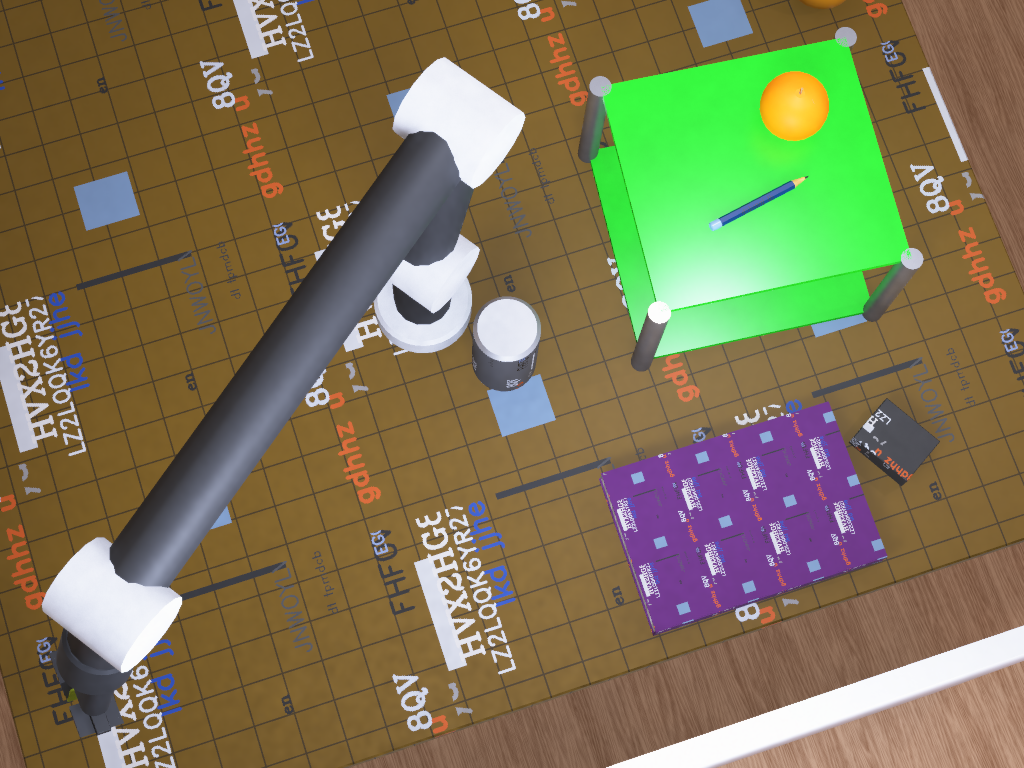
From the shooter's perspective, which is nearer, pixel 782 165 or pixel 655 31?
pixel 782 165

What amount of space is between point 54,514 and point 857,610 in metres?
1.324

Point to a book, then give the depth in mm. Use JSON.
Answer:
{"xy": [741, 518], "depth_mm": 1826}

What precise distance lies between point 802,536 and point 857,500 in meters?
0.068

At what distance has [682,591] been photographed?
1.806 metres

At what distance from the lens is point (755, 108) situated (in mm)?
1781

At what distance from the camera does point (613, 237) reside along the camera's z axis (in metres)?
1.919

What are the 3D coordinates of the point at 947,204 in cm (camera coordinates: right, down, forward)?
(46.2, -19.0, 194.8)

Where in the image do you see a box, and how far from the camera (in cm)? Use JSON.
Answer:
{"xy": [894, 442], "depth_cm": 185.3}

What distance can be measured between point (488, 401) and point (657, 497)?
200 mm

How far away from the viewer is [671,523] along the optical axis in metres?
1.823

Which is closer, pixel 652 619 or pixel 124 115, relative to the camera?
pixel 652 619

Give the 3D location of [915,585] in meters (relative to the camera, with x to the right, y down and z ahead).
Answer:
(0.599, 0.299, 2.726)

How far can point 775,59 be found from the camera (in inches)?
70.67

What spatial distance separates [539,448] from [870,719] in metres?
1.037

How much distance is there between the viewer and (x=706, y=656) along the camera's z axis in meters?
2.689

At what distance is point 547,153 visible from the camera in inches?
76.71

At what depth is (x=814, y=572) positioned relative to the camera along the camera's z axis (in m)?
1.814
